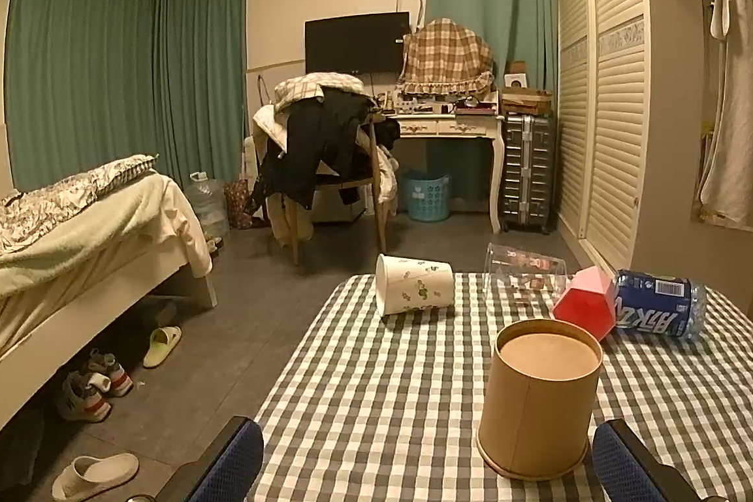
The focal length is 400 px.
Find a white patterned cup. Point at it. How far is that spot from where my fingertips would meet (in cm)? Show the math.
Where the fingertips would meet: pixel (427, 411), depth ≈ 13.1 cm
White patterned cup: pixel (407, 282), depth ≈ 44.3 cm
Ahead = object depth - fingertip depth = 44.3 - 13.1 = 31.2 cm
Right of the fingertips ≈ -2.2 cm
Down from the fingertips ≈ -6.1 cm
Straight-line distance = √(ahead² + right² + down²) = √(31.2² + (-2.2)² + (-6.1)²) = 31.9 cm
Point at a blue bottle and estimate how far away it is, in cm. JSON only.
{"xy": [650, 303], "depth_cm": 39.1}
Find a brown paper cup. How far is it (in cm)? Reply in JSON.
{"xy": [545, 368], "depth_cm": 24.4}
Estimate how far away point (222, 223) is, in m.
2.454
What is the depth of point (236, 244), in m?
2.331
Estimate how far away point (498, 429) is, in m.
0.262
